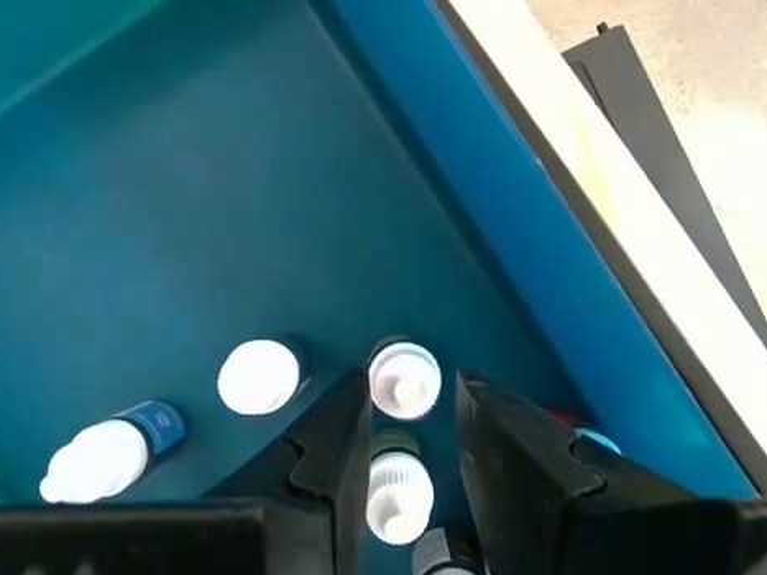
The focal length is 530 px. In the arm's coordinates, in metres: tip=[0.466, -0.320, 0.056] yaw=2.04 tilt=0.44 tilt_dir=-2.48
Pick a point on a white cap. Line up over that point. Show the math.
White cap: pixel (403, 367)
Going straight down, the gripper lands at: (416, 384)
Error right in the image ≈ -0.003 m
Error up in the image ≈ 0.004 m
Image right, in the arm's axes = (cos(yaw), sin(yaw)) = (cos(2.04), sin(2.04)) = (-0.452, 0.892)
Image up, in the arm's axes = (-sin(yaw), cos(yaw)) = (-0.892, -0.452)
Move = error right · image right + error up · image up = -0.003 · (-0.452, 0.892) + 0.004 · (-0.892, -0.452) = (-0.002, -0.004) m
Goal = tip + move = (0.466, -0.320) + (-0.002, -0.004) = (0.464, -0.324) m
Length of the move = √((-0.002)² + (-0.004)²) = 0.004 m
Lined up before moving (within 0.02 m)? 0.004 < 0.02, so yes
